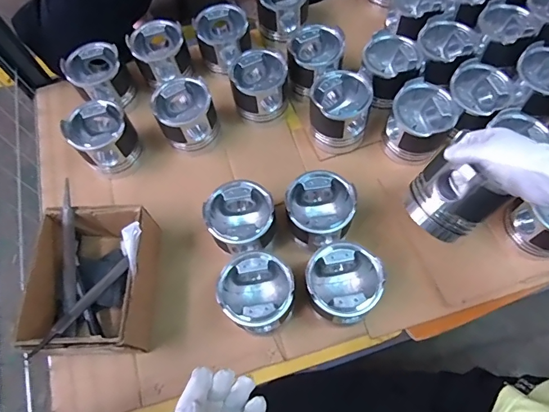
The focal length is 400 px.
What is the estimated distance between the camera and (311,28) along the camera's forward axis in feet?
2.30

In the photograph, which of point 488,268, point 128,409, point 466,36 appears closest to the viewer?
point 128,409

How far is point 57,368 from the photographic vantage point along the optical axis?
1.911 ft

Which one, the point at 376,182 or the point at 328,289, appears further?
the point at 376,182

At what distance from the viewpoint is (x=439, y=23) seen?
0.69m

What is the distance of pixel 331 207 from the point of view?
2.028 ft

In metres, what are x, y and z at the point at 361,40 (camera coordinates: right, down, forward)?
(0.184, -0.347, 0.844)

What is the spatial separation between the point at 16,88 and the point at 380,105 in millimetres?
677

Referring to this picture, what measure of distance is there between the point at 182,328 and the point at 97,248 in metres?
0.19

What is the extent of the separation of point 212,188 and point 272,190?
0.10 m

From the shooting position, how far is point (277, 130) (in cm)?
73.2

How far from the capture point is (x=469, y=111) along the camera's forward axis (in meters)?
0.62

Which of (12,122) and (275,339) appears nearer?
(275,339)

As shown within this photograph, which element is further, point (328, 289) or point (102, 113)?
point (102, 113)

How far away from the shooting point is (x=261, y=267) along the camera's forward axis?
539mm

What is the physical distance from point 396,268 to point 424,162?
0.19 metres

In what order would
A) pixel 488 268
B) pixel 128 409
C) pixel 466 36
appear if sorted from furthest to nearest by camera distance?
1. pixel 466 36
2. pixel 488 268
3. pixel 128 409

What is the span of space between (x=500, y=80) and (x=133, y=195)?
62.8 cm

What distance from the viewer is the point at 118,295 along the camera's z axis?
586mm

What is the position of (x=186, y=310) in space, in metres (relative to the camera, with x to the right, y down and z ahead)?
(-0.132, 0.157, 0.602)

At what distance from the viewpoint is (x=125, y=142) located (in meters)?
0.65

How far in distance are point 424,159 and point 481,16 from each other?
0.28 m

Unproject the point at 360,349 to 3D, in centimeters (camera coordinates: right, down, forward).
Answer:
(12.1, 20.3, 56.7)
